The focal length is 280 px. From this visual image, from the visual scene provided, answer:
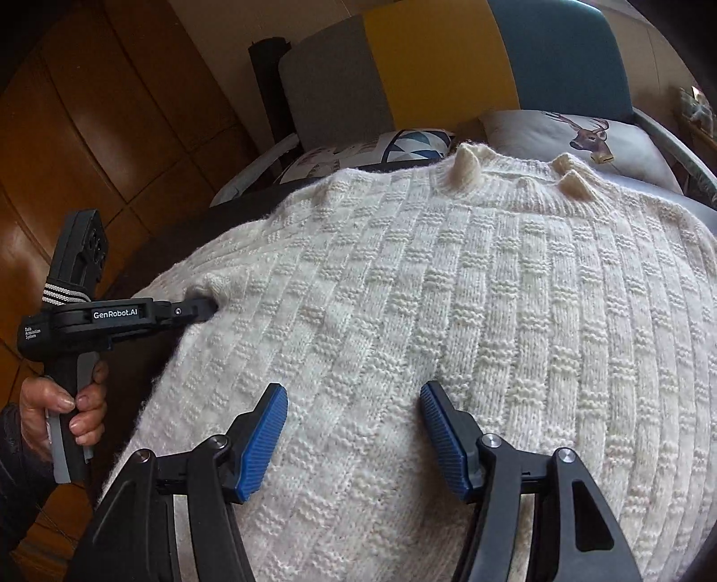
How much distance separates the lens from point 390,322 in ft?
0.474

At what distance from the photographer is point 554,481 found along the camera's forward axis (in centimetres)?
5.1

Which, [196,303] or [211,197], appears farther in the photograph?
[211,197]

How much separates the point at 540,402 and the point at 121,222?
48.86 inches

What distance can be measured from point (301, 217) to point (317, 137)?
795mm

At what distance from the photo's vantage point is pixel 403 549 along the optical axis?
0.244 feet

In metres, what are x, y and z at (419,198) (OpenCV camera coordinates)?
(0.056, -0.095, 0.211)

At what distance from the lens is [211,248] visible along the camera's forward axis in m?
0.298

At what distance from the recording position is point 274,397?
10.4cm

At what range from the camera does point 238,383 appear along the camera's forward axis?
0.150m

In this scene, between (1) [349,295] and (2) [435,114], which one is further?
(2) [435,114]

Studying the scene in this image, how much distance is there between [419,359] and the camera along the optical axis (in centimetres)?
12.5

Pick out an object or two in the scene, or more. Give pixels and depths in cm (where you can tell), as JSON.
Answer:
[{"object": "cushions", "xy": [583, 134]}, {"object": "cream knitted sweater", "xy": [448, 323], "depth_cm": 13.2}]

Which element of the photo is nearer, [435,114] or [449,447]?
[449,447]

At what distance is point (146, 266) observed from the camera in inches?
20.70

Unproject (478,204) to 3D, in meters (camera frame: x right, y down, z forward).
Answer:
(0.095, -0.081, 0.180)

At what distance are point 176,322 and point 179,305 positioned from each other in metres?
0.014

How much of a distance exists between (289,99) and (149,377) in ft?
3.289
